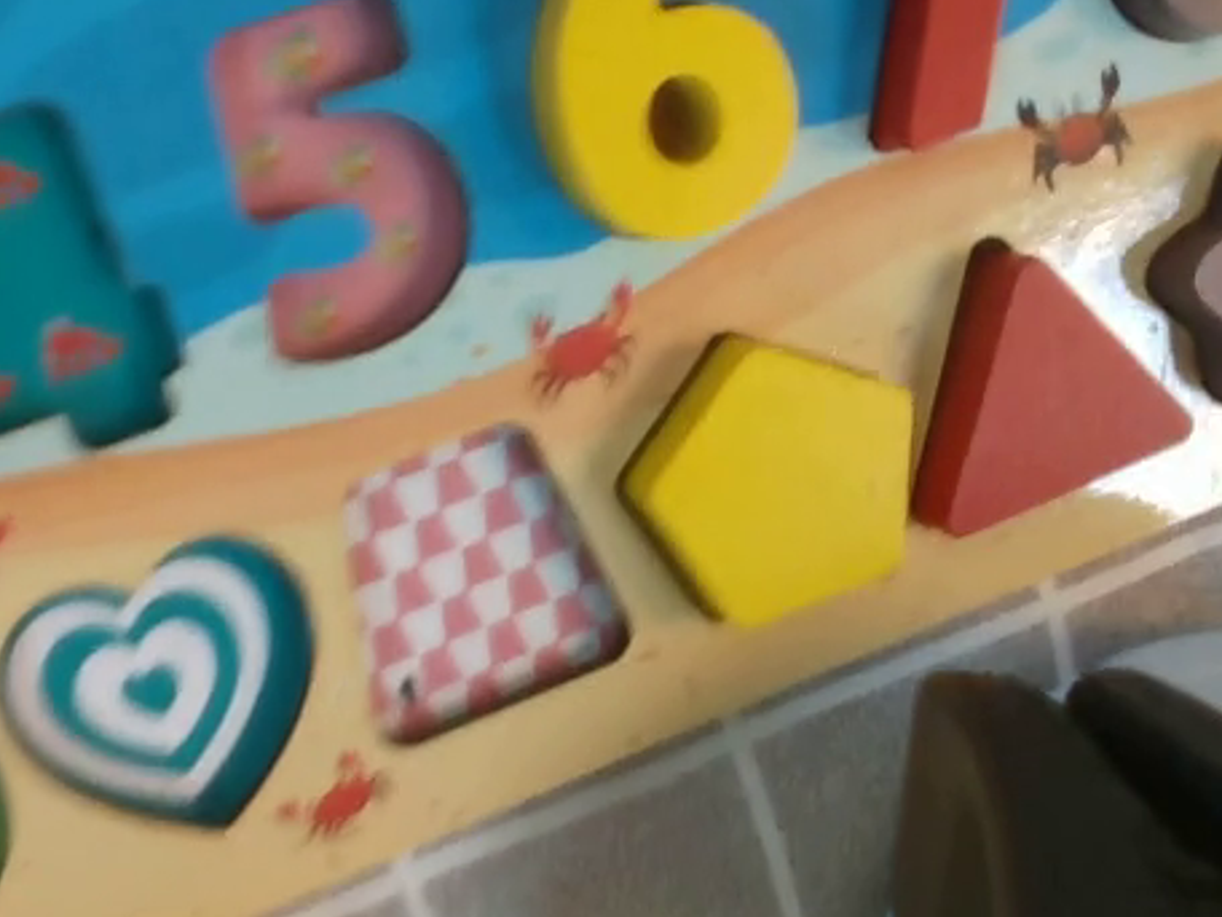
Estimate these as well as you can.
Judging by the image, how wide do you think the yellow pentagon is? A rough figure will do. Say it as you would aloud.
thirty-five millimetres
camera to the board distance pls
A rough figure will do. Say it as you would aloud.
one hundred eighty-six millimetres
